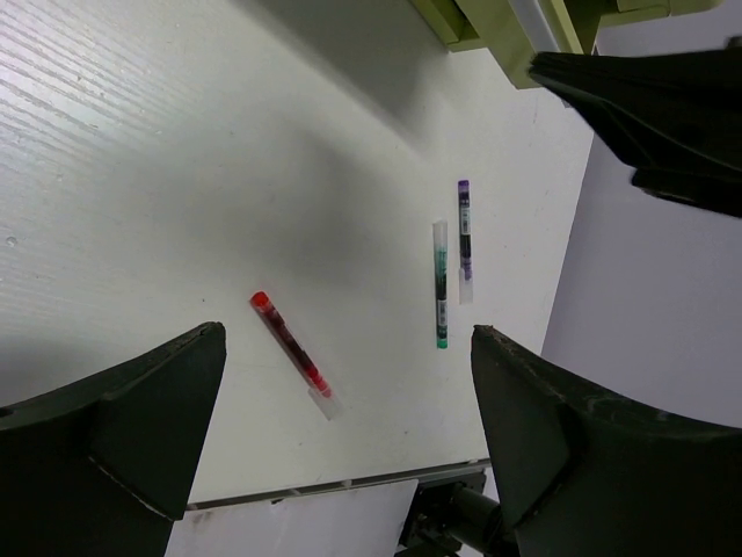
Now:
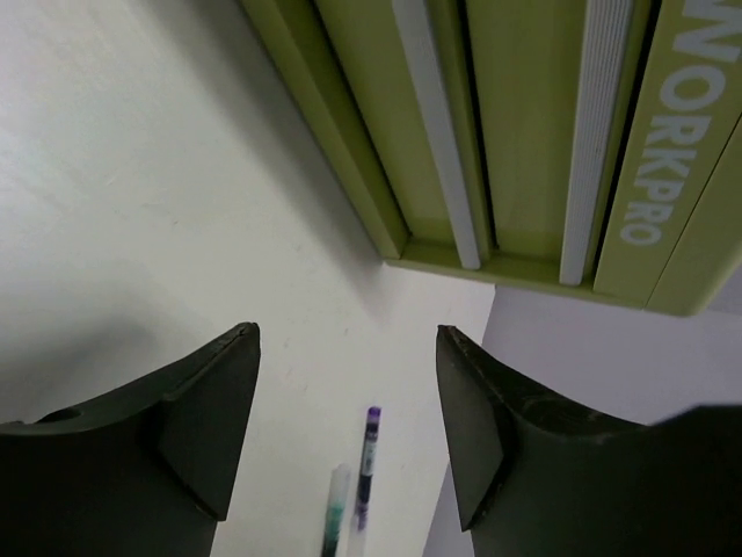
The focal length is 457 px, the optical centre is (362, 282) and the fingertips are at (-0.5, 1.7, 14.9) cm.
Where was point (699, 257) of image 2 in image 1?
out of view
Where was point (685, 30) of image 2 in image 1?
out of view
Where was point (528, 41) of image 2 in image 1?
out of view
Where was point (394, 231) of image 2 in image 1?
[450, 17]
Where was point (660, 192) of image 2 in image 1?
out of view
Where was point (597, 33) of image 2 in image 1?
out of view
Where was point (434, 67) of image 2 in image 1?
out of view
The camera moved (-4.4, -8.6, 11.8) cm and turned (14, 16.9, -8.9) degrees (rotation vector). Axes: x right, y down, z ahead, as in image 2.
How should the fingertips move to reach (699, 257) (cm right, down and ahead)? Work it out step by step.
In image 1: out of view, so can't triangulate
Estimated depth ≈ 21.9 cm
Right of the camera ≈ 16.4 cm
Down from the camera ≈ -1.3 cm
From the fingertips = (right, down, depth) - fingertips = (16.4, -1.3, 21.9) - (-0.5, 1.7, 14.9) = (16.9, -3.0, 7.0) cm
Between the fingers? no
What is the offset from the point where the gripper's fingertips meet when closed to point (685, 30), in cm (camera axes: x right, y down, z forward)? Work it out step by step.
In image 1: out of view, so can't triangulate
Estimated depth ≈ 13.2 cm
Right of the camera ≈ 9.5 cm
Down from the camera ≈ -7.4 cm
From the fingertips = (right, down, depth) - fingertips = (9.5, -7.4, 13.2) - (-0.5, 1.7, 14.9) = (10.0, -9.1, -1.7) cm
Between the fingers? no
